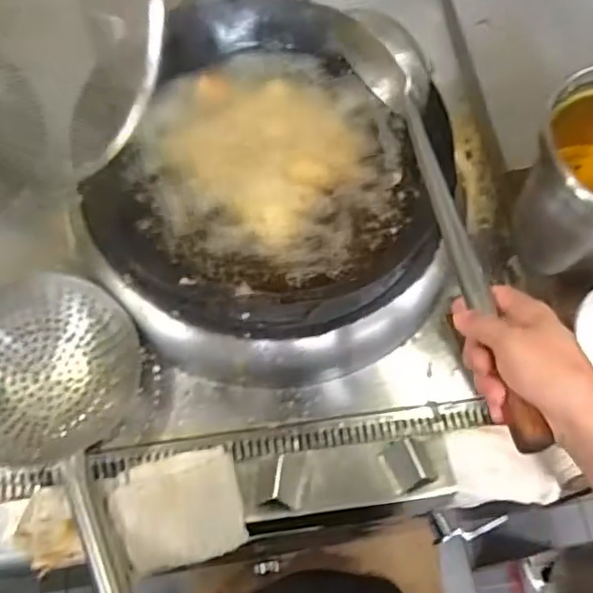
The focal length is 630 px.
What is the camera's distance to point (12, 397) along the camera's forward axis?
0.783 metres

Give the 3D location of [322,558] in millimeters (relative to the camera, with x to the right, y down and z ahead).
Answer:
(58, 588, 1386)

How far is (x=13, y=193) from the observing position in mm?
915

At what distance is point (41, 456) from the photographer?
0.762 m

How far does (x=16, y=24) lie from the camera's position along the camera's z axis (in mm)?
950

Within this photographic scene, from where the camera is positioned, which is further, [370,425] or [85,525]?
[370,425]

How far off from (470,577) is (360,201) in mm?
981

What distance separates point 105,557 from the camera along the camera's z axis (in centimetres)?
64.9

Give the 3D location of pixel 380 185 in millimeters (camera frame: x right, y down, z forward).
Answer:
(103, -134, 774)

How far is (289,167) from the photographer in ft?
2.547

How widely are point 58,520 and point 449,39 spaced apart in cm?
93.1

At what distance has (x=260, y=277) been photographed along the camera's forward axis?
0.704 metres

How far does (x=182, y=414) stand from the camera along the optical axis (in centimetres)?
81.5

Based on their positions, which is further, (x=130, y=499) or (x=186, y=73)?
(x=186, y=73)

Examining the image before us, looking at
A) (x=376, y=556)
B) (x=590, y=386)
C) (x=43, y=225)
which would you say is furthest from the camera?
(x=376, y=556)

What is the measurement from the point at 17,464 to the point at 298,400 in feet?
1.134

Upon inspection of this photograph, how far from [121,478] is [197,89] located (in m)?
0.486

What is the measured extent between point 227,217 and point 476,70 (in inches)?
19.97

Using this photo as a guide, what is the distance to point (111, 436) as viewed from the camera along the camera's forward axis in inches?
30.99

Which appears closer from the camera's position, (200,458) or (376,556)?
(200,458)

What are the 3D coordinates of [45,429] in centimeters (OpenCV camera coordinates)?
(-30.5, 16.2, 77.7)

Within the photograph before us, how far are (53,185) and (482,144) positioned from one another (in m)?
0.648

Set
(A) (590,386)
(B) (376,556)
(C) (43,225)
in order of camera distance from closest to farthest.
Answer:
(A) (590,386) → (C) (43,225) → (B) (376,556)
